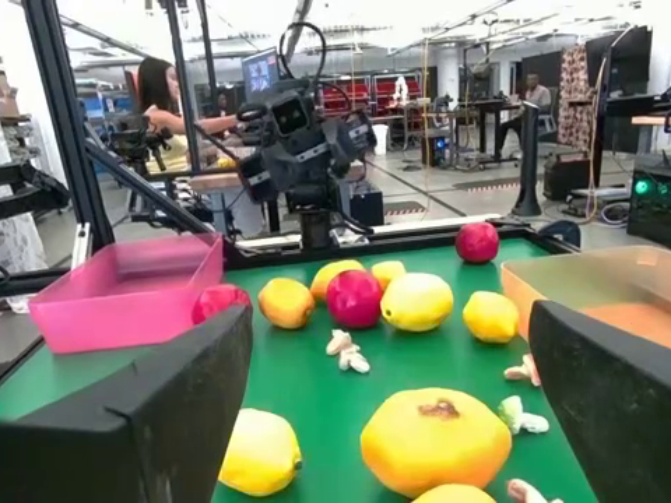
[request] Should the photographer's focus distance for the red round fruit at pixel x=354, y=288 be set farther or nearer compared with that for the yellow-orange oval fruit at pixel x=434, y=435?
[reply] farther
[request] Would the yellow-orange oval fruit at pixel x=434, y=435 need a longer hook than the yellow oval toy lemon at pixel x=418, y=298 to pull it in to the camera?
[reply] no
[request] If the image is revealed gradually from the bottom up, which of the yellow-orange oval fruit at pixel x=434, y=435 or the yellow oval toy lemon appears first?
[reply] the yellow-orange oval fruit
